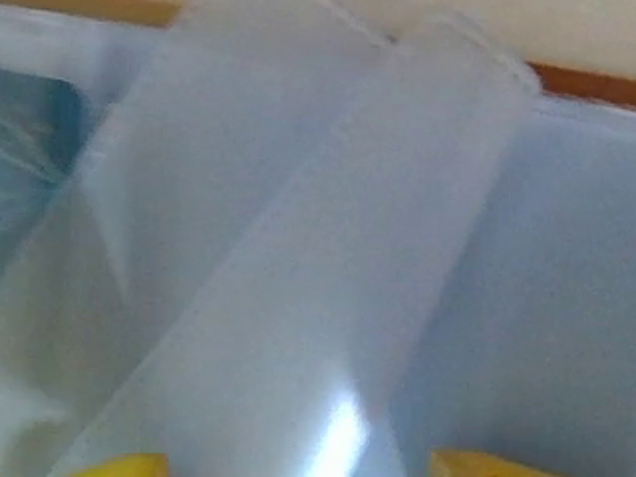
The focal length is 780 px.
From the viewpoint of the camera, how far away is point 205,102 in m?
0.088

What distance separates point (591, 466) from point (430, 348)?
2.5 cm

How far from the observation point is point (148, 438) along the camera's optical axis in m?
0.092

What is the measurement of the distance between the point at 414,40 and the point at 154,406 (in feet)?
0.168

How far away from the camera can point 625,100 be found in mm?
86

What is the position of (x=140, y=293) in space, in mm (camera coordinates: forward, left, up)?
(90, 21, -6)

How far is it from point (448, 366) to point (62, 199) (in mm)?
50

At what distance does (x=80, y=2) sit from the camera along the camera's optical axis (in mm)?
89

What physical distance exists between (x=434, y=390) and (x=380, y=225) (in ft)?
0.078

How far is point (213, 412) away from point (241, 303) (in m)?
0.013

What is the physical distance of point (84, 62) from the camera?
3.59 inches

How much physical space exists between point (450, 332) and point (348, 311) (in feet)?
0.049

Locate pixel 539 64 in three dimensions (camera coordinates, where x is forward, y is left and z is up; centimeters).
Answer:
(8.6, -2.4, 1.9)

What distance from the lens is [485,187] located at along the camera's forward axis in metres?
0.085

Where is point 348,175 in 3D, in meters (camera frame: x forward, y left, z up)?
(0.084, -0.003, 0.007)

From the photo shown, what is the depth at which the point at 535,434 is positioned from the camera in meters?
0.097

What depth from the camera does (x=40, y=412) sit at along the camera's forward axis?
97 millimetres

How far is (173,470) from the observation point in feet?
0.303
